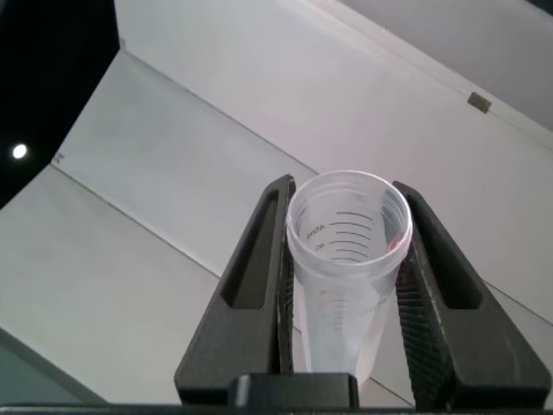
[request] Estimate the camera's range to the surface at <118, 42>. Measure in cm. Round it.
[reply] 119 cm.
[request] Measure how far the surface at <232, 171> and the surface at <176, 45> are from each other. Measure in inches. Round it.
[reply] Straight line: 15 in.
